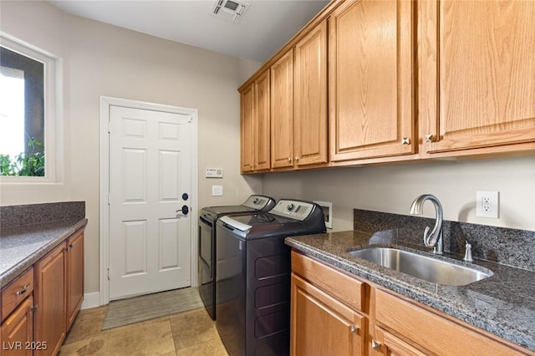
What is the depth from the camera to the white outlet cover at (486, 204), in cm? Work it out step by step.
Edge pixels: (487, 190), (487, 217)
True span across the line of sight ≈ 12.0 cm
Span in the image = 217 − 190 = 27 px
Focal length ≈ 250 px
Depth = focal length × true span / span in the image = 250 × 12.0 / 27 = 111.1 cm
